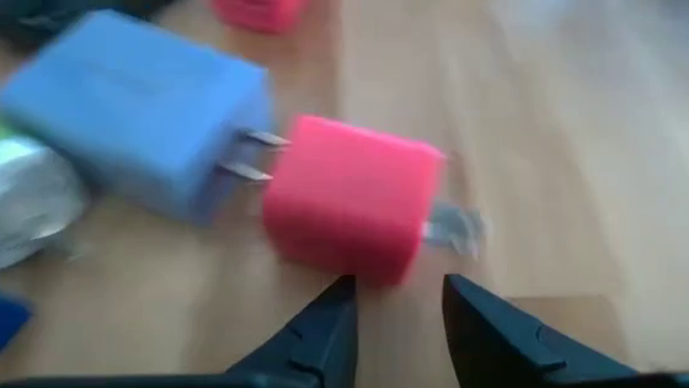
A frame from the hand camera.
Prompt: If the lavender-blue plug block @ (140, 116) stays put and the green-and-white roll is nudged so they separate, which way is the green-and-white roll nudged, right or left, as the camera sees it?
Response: Left.

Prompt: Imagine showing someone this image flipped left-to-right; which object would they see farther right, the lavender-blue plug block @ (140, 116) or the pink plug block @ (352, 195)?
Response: The lavender-blue plug block.

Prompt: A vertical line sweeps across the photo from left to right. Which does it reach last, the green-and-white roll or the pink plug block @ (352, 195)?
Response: The pink plug block.

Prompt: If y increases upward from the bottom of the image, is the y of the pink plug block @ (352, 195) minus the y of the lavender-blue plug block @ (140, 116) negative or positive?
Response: Negative.

